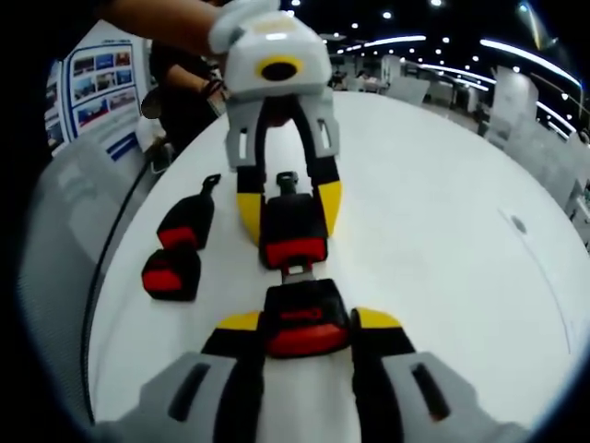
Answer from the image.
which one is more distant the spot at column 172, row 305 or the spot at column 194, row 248 The spot at column 194, row 248.
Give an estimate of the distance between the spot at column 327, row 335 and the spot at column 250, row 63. About 167 millimetres.
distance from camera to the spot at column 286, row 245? About 138 millimetres.
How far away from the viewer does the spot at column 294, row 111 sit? About 149 millimetres.
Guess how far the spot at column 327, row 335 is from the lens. About 94 millimetres.
